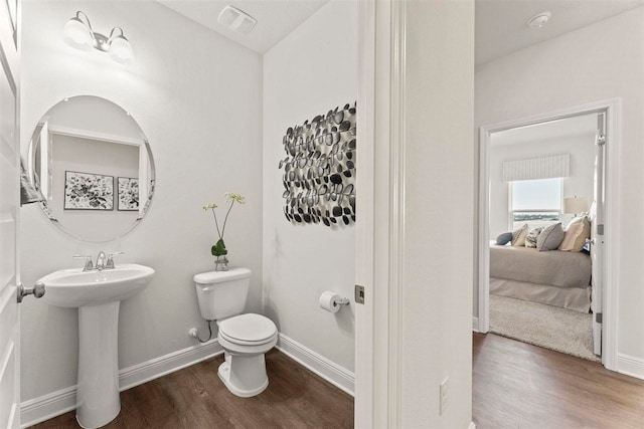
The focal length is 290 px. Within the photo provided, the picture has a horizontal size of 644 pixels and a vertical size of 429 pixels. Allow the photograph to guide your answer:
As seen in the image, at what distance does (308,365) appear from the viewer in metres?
2.15

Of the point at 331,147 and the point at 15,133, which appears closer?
the point at 15,133

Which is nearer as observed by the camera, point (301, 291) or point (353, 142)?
point (353, 142)

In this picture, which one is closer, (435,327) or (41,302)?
(435,327)

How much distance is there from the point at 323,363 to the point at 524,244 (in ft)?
12.6

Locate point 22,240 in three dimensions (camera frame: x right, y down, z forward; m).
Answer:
(-1.60, 0.14, 1.56)

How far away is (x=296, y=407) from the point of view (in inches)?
67.5

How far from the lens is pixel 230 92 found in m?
2.38

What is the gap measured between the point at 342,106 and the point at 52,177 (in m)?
1.77

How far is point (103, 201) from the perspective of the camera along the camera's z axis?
1839 millimetres

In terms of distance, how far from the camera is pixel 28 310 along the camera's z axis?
158 centimetres

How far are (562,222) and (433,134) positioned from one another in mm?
6064

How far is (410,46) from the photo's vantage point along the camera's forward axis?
905 millimetres

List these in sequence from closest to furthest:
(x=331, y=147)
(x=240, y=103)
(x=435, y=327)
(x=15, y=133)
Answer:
(x=15, y=133) → (x=435, y=327) → (x=331, y=147) → (x=240, y=103)

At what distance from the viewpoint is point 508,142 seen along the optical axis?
564cm

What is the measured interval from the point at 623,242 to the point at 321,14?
268 centimetres

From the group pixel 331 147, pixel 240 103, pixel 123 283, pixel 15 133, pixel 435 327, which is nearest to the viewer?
pixel 15 133

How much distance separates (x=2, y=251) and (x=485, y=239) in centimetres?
304

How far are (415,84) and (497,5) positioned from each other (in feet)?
5.84

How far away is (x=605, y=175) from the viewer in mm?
2139

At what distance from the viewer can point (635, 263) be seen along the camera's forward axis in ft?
6.64

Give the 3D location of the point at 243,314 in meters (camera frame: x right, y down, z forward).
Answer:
(-0.59, 0.75, 2.17)

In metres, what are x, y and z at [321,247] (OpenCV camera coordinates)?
(0.00, 0.24, 2.07)
